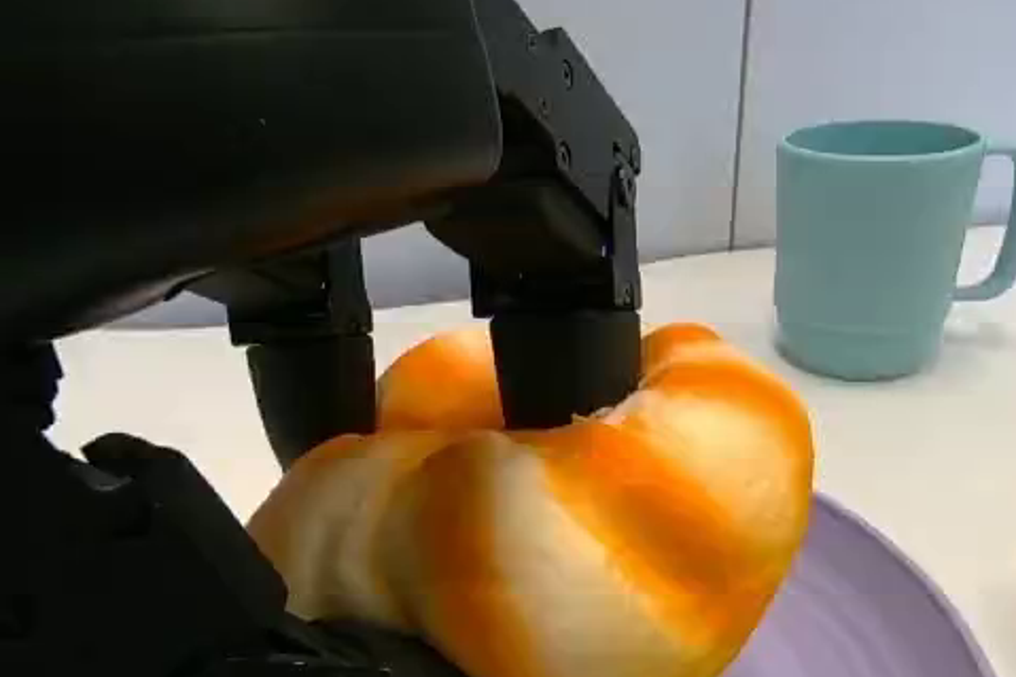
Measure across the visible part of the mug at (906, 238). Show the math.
Physical size: about 11.1 cm
Opposite edges: (904, 375), (908, 123)
Size in pixels = sqrt((908 - 904)^2 + (375 - 123)^2) = 252 px
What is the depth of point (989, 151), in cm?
32.5
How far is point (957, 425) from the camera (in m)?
0.33
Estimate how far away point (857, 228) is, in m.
0.33
